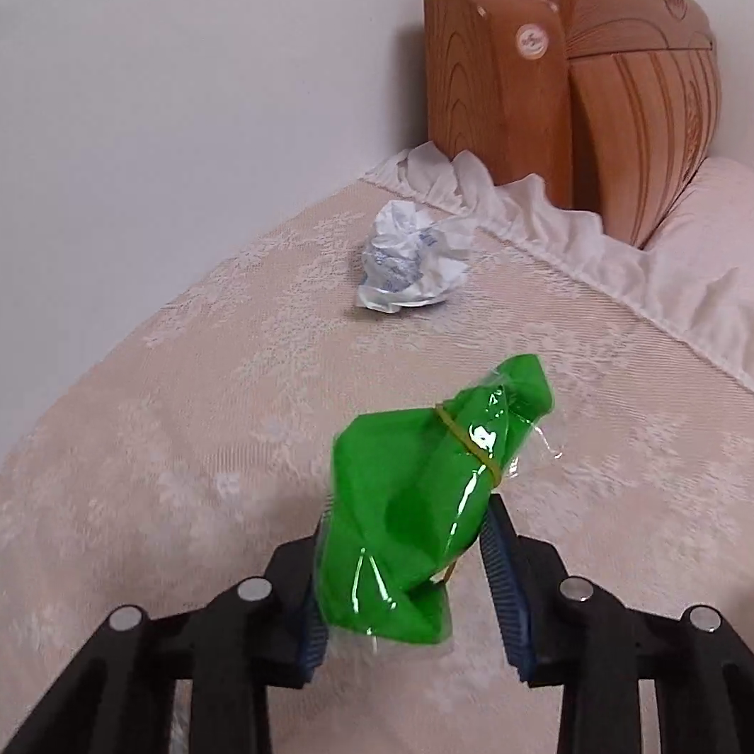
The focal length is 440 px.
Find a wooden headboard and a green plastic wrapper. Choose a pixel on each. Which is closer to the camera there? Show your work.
Wooden headboard: at (580, 73), depth ≈ 35.3 cm
Green plastic wrapper: at (418, 473), depth ≈ 11.1 cm
Comparison: 11.1 < 35.3
Closer to the camera: green plastic wrapper
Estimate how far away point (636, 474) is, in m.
0.215
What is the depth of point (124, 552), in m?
0.203
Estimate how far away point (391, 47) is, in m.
0.309
